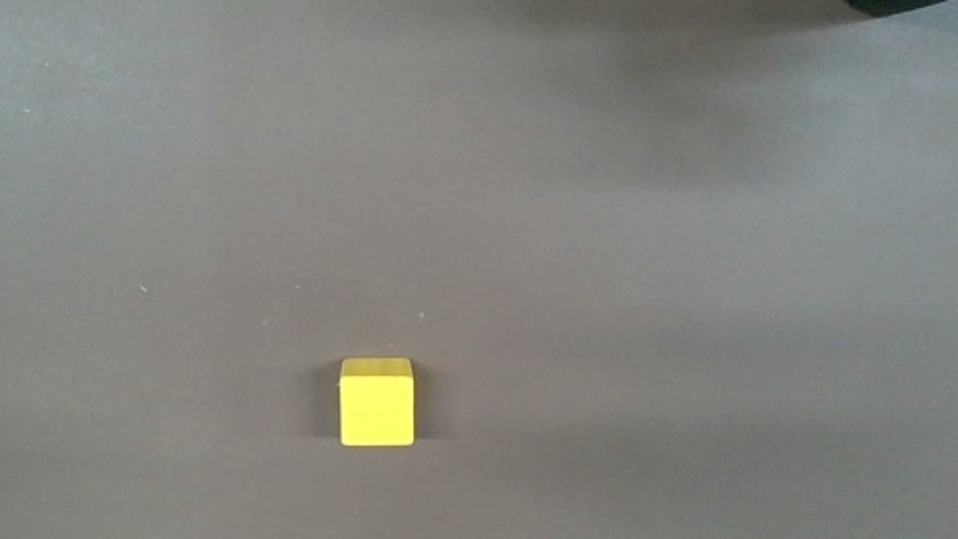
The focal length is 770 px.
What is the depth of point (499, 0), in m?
0.508
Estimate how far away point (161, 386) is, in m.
0.568
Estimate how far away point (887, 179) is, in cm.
52.9
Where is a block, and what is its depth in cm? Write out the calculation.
Position in the image: (376, 404)
Edge pixels: (338, 401), (414, 401)
Apparent size = 414 - 338 = 76 px
True size: about 5.0 cm
Distance from the camera = focal length * true size / apparent size = 770 * 5.0 / 76 = 50.7 cm
